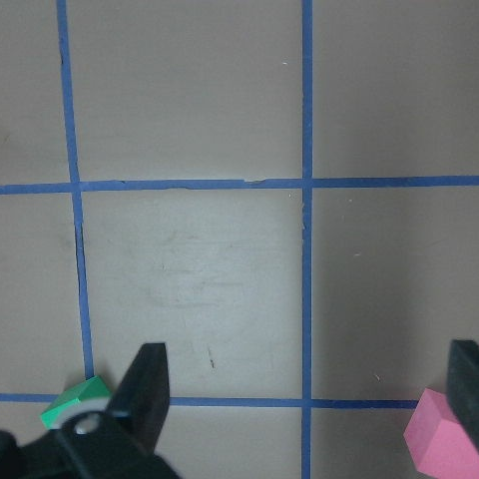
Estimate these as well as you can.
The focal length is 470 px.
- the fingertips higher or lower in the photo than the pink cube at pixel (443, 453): Higher.
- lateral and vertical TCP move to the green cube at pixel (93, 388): Left 21 centimetres / down 19 centimetres.
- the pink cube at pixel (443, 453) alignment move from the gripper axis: Right 14 centimetres / down 22 centimetres.
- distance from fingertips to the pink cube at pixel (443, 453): 36 centimetres.
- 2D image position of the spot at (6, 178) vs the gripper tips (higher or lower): Higher.
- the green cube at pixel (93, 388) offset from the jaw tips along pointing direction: 31 centimetres.
